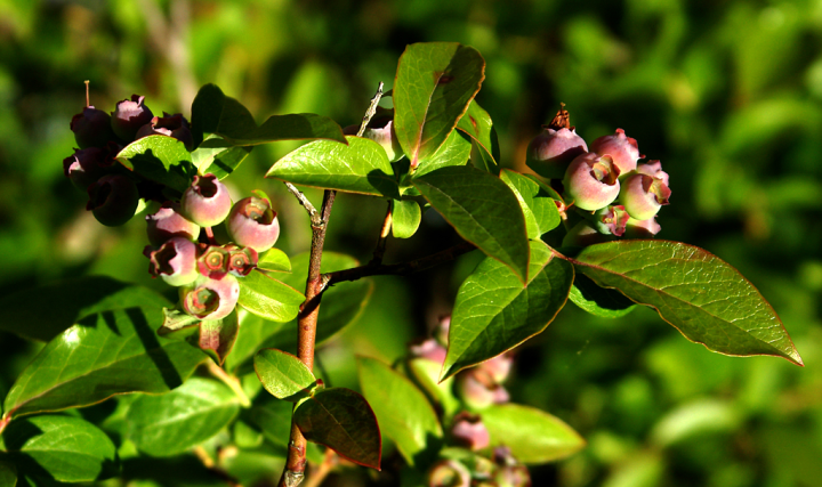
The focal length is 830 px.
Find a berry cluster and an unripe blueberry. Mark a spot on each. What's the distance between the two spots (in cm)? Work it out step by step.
Berry cluster: at (601, 181), depth ≈ 14.7 cm
Unripe blueberry: at (554, 152), depth ≈ 15.3 cm
Offset across the image ≈ 0.9 cm
Depth offset = 15.3 - 14.7 = 0.6 cm
Distance = sqrt(offset across the image^2 + depth offset^2) = sqrt(0.9^2 + 0.6^2) = 1.1 cm
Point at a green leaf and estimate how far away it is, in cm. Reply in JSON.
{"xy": [691, 295], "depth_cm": 13.9}
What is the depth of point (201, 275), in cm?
13.7
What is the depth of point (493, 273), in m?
0.14
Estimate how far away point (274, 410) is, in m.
0.18
